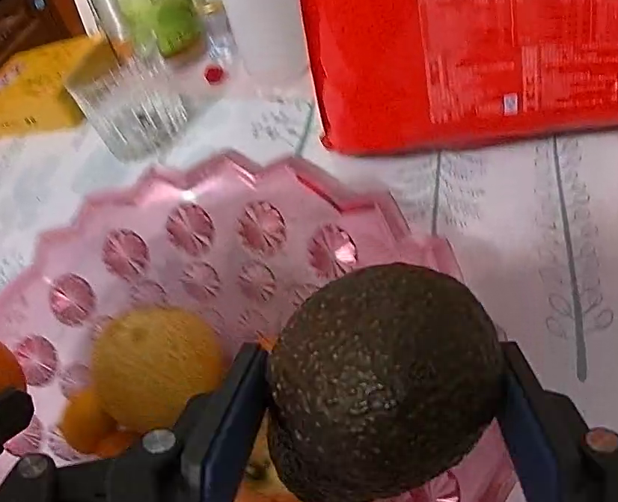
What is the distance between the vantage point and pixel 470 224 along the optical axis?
0.27 meters

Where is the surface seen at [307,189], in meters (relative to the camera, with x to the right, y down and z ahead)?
(-0.001, -0.030, 0.222)

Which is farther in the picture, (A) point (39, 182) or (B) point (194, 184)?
(A) point (39, 182)

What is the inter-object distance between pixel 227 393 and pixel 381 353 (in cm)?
3.5

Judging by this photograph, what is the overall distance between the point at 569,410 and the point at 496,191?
218 millimetres

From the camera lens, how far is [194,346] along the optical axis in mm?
194

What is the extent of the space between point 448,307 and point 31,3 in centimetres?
158.1

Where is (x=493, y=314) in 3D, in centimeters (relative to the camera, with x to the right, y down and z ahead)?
(9.9, 3.6, 23.3)

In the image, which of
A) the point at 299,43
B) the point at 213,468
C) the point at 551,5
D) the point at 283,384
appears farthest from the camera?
the point at 299,43

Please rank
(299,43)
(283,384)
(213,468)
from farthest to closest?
(299,43)
(283,384)
(213,468)

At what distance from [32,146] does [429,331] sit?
471 millimetres

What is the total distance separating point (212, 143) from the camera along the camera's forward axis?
351 mm

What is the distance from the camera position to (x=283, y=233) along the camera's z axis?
23.7 centimetres

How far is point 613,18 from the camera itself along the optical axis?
20.8cm

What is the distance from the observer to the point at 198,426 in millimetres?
86

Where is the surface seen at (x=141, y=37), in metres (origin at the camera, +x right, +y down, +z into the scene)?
(-0.164, -0.195, 0.377)

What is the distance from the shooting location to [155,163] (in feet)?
1.16

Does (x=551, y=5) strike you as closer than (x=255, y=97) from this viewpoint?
Yes

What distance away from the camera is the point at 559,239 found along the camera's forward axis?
0.25m

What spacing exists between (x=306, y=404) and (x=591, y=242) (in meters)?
0.23

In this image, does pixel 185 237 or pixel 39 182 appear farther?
pixel 39 182

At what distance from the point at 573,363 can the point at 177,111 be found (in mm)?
340

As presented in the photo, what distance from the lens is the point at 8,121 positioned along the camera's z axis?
1.382ft
